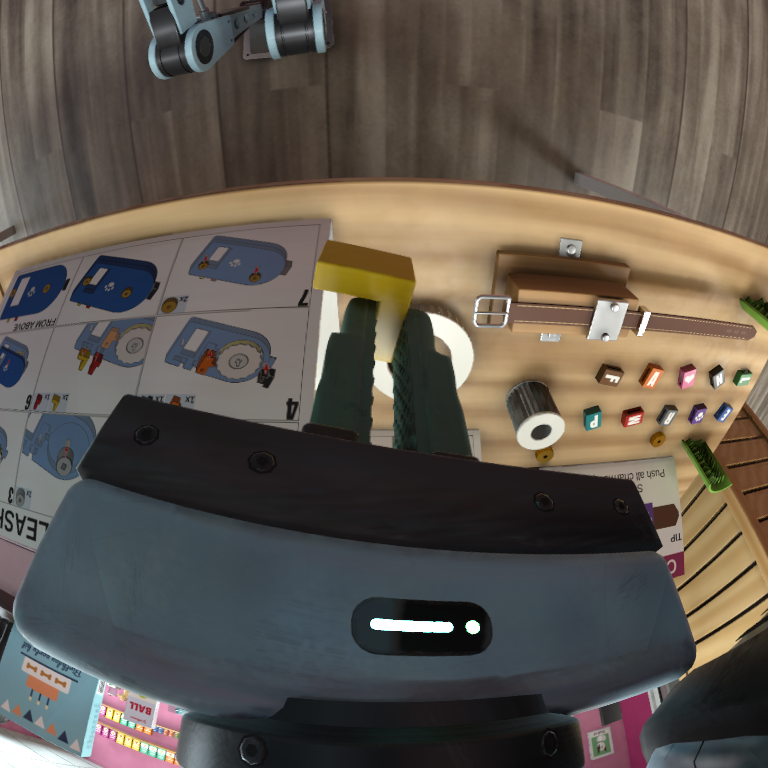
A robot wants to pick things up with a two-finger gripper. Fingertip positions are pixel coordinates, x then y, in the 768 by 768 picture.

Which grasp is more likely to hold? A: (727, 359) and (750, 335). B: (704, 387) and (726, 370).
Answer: B

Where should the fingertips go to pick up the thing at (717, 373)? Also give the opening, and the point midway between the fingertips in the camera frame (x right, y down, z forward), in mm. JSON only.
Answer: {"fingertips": [[704, 383], [725, 368]], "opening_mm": 43, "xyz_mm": [475, -12, 417]}

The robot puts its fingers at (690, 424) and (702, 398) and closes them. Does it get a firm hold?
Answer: Yes

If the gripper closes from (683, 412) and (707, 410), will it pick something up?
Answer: Yes

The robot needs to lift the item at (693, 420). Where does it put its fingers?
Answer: [[680, 418], [712, 400]]

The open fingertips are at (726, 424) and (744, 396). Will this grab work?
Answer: No

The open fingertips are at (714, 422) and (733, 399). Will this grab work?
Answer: Yes

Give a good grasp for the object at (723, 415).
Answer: [[711, 424], [729, 394]]

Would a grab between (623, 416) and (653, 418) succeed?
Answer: No

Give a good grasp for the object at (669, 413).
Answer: [[649, 414], [682, 411]]

